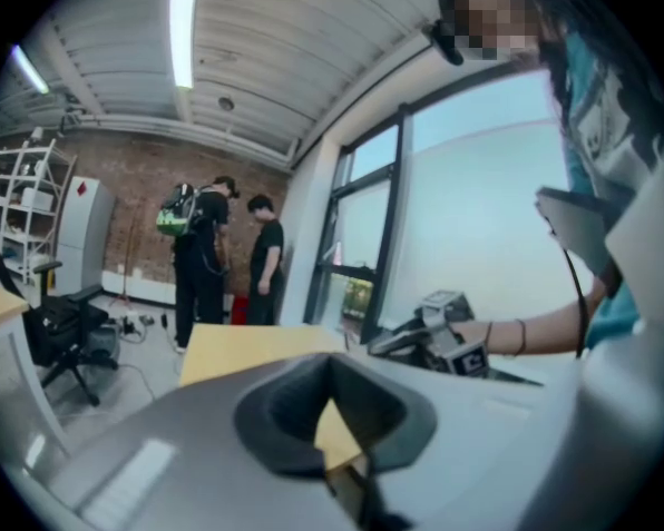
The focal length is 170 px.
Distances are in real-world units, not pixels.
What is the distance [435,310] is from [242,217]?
2.836 m

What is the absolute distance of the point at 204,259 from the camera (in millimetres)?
1163

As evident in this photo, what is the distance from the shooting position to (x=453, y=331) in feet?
0.699

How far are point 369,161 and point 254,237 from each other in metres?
2.028

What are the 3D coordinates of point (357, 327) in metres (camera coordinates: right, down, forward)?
(0.235, 0.582, 1.498)

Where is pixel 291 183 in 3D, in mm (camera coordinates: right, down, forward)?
(-696, -1431, 2694)

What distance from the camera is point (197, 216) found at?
1.059 metres

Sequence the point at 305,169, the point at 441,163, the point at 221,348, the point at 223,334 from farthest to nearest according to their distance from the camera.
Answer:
1. the point at 305,169
2. the point at 441,163
3. the point at 223,334
4. the point at 221,348

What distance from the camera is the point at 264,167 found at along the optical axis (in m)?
2.539

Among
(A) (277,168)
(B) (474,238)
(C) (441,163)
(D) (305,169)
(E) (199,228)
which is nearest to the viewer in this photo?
(B) (474,238)

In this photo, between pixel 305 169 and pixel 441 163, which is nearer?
pixel 441 163

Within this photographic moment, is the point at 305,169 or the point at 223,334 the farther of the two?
the point at 305,169

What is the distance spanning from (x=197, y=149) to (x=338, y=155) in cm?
219.8

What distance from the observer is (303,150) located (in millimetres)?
2271

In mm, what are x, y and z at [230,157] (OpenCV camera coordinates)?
(-1634, -1762, 2194)

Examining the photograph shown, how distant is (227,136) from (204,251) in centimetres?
182.9

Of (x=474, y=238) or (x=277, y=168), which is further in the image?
(x=277, y=168)

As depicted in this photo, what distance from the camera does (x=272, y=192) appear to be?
267.2 cm

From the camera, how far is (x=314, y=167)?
181.1 cm

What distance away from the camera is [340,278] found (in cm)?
183.4

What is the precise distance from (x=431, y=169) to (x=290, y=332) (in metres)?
1.328

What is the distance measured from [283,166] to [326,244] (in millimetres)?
1692

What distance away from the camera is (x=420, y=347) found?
0.241m
